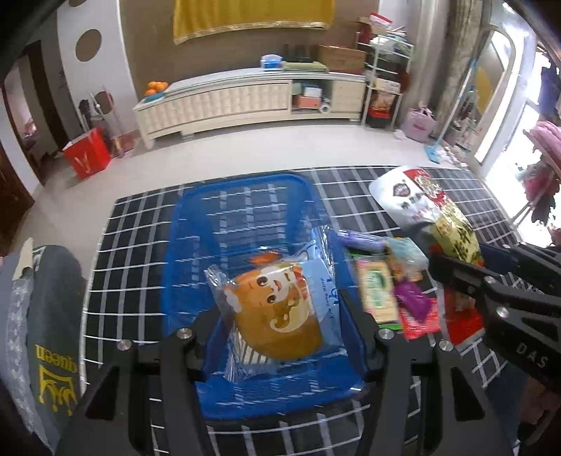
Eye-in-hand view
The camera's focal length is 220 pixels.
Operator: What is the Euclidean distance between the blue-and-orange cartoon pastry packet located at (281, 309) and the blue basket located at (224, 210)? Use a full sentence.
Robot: The direct distance between the blue-and-orange cartoon pastry packet located at (281, 309) and the blue basket located at (224, 210) works out to 0.21 metres.
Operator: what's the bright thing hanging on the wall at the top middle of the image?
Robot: yellow cloth
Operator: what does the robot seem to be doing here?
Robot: putting snack packets into a container
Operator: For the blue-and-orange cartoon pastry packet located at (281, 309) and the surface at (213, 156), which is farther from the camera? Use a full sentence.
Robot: Of the blue-and-orange cartoon pastry packet located at (281, 309) and the surface at (213, 156), the more remote from the camera is the surface at (213, 156).
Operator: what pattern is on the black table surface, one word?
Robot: grid
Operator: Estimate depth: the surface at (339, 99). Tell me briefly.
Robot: The surface at (339, 99) sits 1.33 metres from the camera.
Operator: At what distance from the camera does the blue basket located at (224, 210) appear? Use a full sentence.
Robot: The distance between the lens and the blue basket located at (224, 210) is 0.27 metres.
